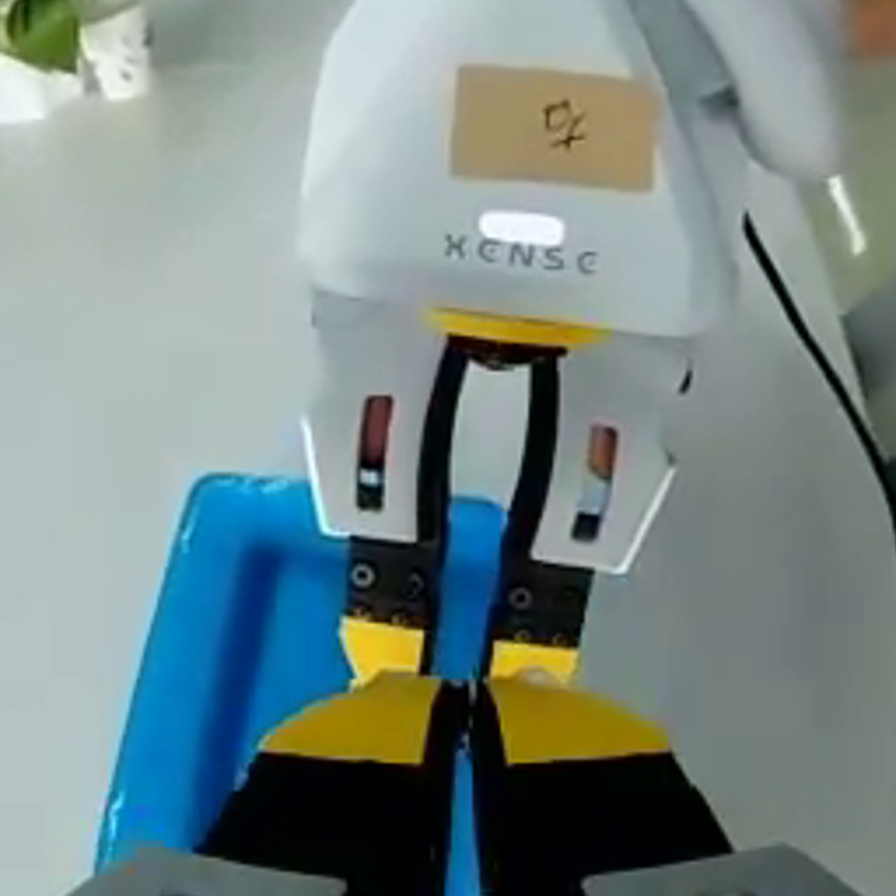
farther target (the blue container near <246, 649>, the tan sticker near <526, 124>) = blue container
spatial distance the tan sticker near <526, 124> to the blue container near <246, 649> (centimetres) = 25.8
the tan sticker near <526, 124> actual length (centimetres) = 2.5
